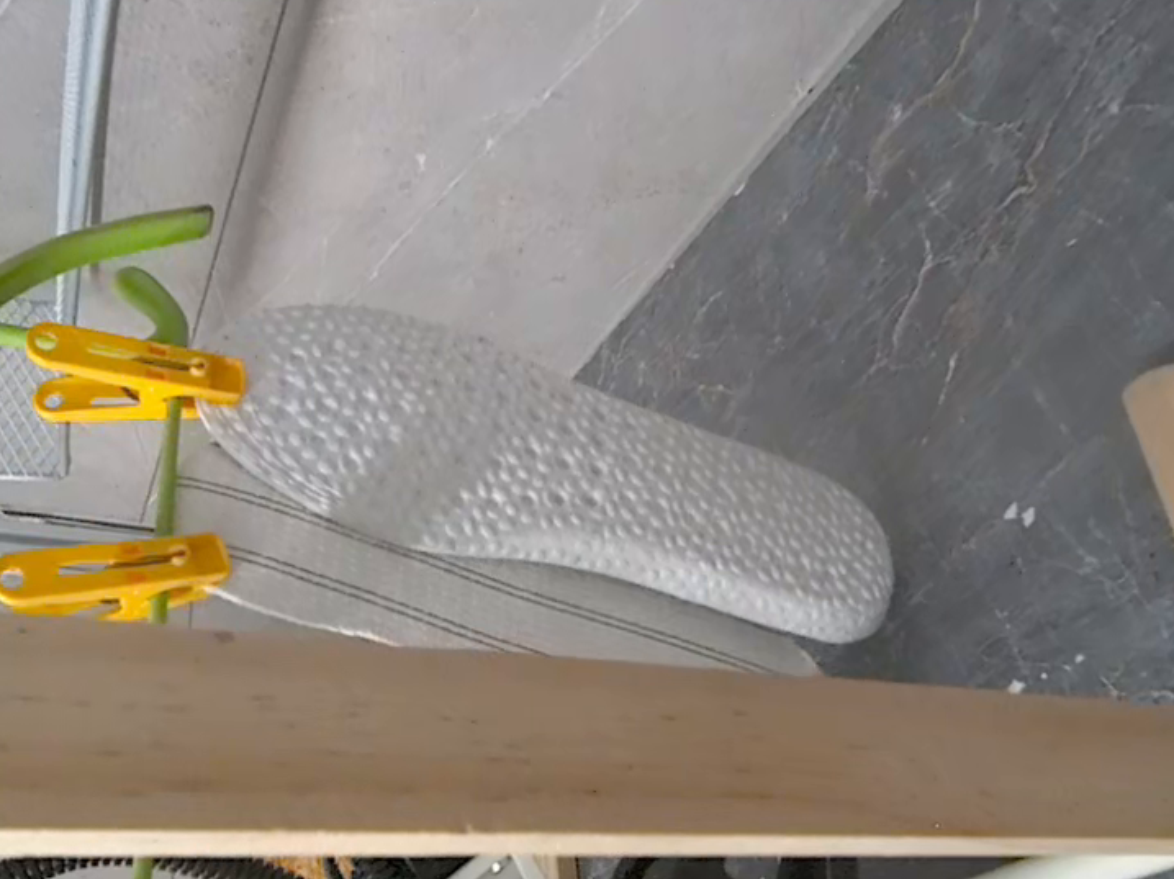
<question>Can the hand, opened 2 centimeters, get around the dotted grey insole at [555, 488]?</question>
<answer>No.</answer>
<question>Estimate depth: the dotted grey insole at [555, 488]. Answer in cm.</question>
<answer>30.7</answer>
